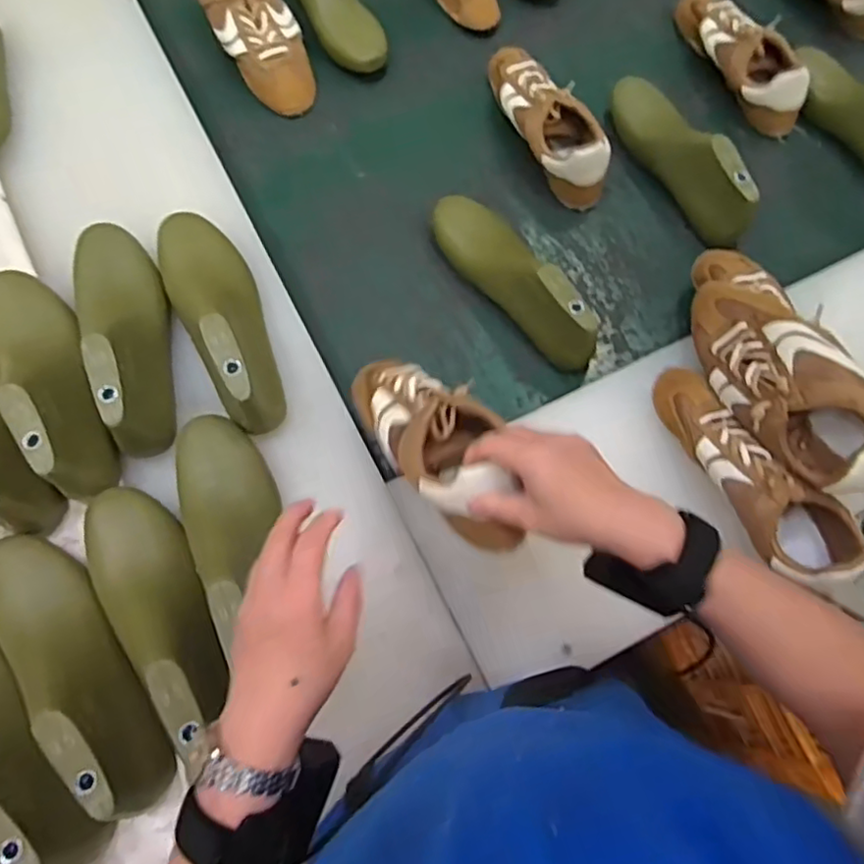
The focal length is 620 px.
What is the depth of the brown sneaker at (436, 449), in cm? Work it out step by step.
Edges: (356, 375), (524, 539)
True size across the view ≈ 20.1 cm
Apparent size = √((524 - 356)² + (539 - 375)²) = 235 px
Distance from the camera = focal length · true size / apparent size = 620 · 20.1 / 235 = 53.0 cm
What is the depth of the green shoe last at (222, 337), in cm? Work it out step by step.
Edges: (174, 213), (279, 426)
True size across the view ≈ 23.8 cm
Apparent size = √((279 - 174)² + (426 - 213)²) = 237 px
Distance from the camera = focal length · true size / apparent size = 620 · 23.8 / 237 = 62.3 cm
